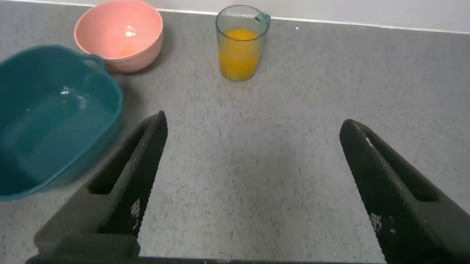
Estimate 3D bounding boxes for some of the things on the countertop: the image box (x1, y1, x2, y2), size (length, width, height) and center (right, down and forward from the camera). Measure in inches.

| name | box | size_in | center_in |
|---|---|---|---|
| glass of orange juice | [216, 5, 270, 81] | [3.5, 3.3, 4.2] | [0.5, -6.1, 16.9] |

